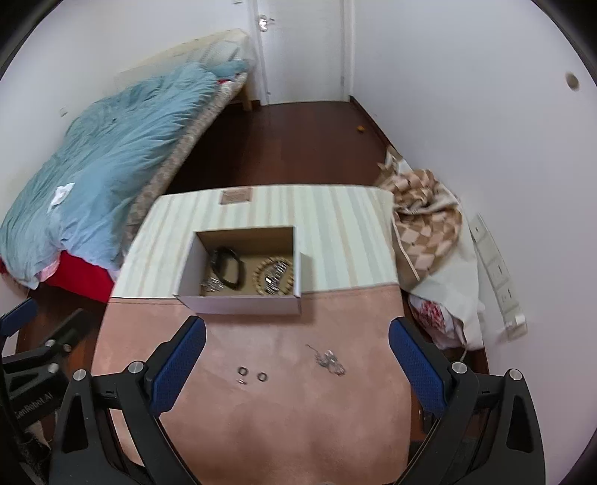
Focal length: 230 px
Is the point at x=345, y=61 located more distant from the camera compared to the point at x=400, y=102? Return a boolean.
true

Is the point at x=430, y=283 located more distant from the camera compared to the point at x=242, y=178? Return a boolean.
false

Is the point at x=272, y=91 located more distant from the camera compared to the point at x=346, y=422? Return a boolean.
true

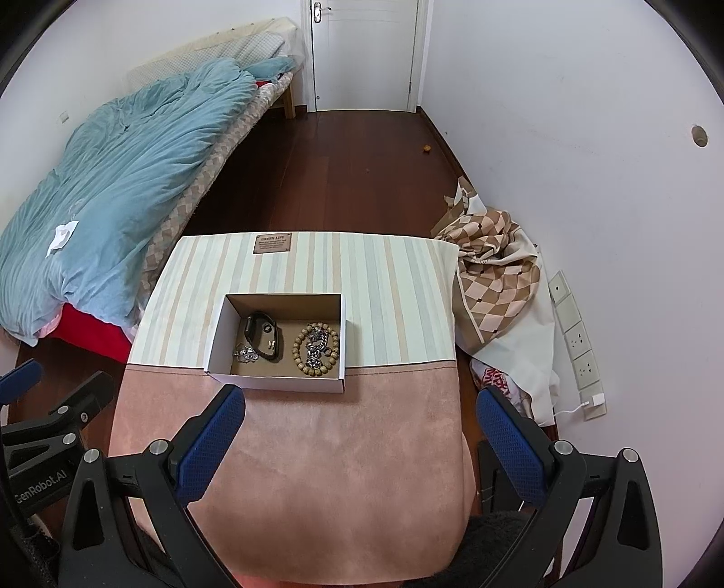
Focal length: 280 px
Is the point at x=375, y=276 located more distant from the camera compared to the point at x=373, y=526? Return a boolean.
true

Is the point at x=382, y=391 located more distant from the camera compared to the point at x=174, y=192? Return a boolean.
false

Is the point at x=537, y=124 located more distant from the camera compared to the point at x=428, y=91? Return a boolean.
false

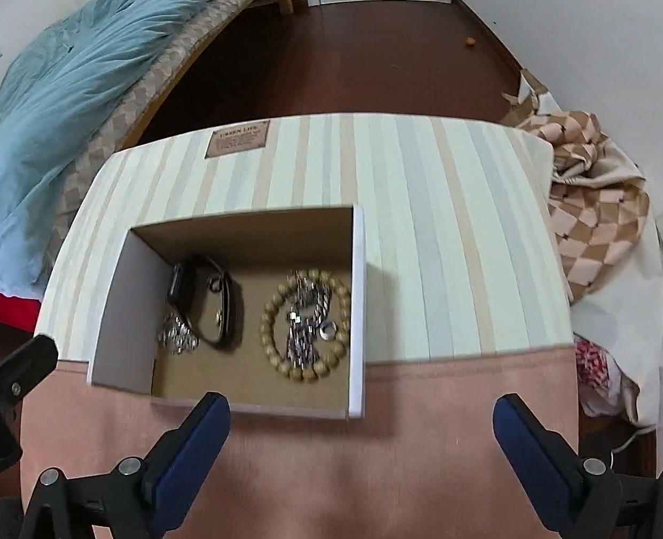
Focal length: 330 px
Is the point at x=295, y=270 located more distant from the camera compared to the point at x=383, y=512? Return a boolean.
true

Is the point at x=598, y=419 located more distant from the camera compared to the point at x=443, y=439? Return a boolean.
true

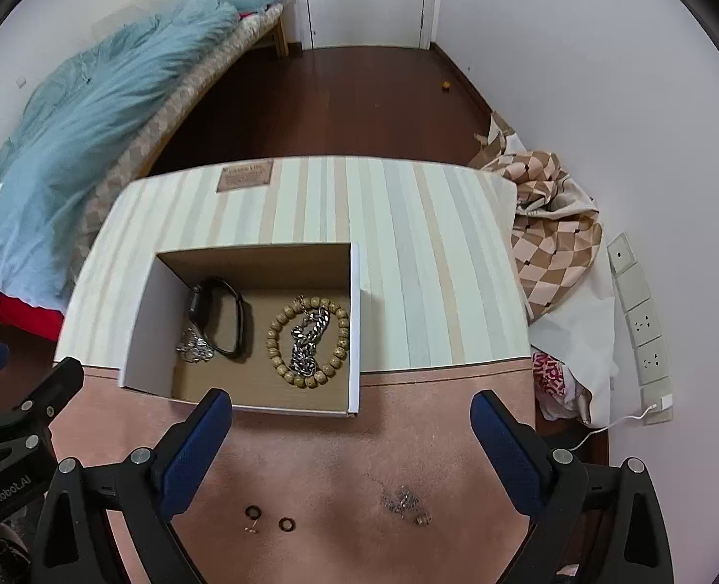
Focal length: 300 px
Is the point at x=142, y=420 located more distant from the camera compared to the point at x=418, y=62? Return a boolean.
false

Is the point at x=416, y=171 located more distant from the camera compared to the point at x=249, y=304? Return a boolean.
true

